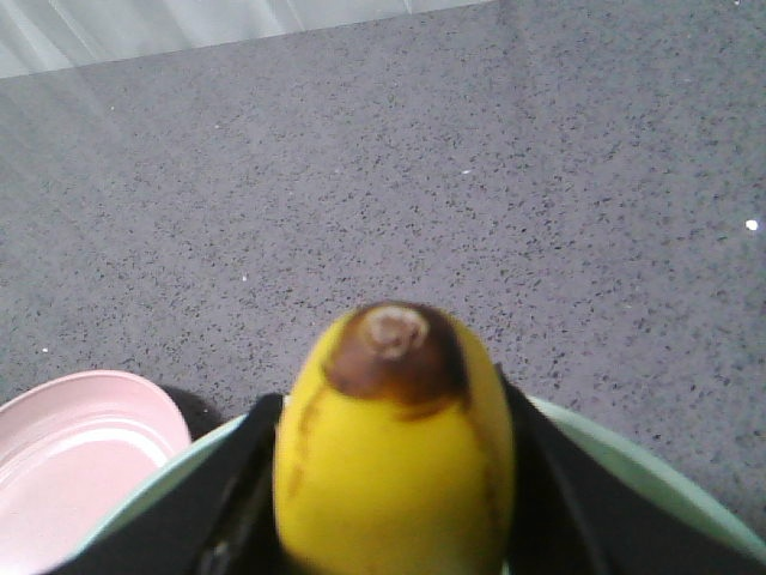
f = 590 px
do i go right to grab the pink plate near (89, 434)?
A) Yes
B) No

B

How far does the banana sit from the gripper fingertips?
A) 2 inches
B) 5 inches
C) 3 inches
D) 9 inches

A

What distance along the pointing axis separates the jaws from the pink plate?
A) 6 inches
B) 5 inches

A

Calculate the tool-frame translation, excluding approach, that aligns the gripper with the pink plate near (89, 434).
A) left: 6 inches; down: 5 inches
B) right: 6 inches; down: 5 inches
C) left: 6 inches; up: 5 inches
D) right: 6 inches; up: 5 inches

A

